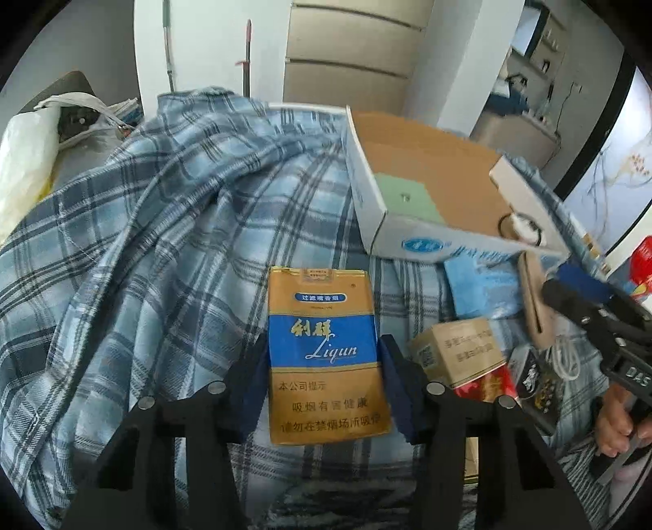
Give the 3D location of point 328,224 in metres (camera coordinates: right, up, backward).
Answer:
(0.002, 0.038, -0.186)

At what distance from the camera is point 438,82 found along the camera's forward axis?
36.39 inches

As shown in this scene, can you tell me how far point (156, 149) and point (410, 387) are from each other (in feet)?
0.844

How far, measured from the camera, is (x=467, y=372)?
0.338ft

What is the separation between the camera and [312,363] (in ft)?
0.345

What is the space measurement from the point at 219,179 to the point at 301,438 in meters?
0.172

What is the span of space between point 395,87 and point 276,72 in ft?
2.310

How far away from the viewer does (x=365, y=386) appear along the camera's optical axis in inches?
4.09

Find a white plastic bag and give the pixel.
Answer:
(29,159)

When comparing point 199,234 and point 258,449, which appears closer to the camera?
point 258,449

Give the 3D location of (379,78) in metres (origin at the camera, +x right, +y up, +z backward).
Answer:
(0.215, 0.794, -0.766)

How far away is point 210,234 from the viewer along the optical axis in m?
0.151

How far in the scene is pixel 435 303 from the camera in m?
0.155

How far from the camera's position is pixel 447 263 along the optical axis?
15.7 centimetres

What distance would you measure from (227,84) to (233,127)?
1.335 m

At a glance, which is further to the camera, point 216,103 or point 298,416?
point 216,103

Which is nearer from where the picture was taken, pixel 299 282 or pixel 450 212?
pixel 299 282

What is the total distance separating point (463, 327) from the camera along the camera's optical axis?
121mm

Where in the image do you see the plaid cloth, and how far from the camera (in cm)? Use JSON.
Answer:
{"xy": [163, 245], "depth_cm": 13.2}
